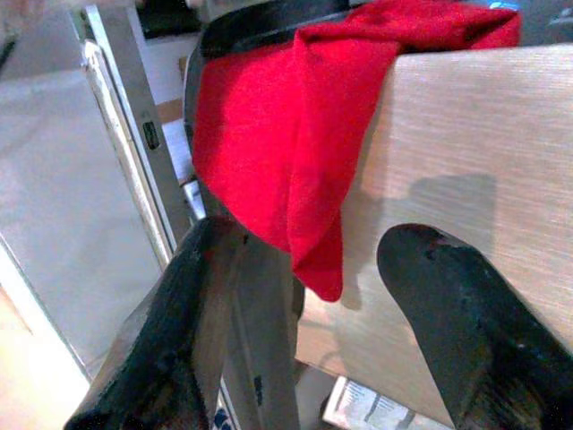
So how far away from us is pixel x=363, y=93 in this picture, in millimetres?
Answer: 206 mm.
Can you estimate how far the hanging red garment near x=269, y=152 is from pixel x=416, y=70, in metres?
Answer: 0.106 m.
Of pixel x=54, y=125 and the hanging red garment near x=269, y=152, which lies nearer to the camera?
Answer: The hanging red garment near x=269, y=152.
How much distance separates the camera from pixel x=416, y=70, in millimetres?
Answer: 191 mm.
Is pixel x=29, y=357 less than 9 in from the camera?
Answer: No.
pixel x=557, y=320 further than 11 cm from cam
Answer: Yes.
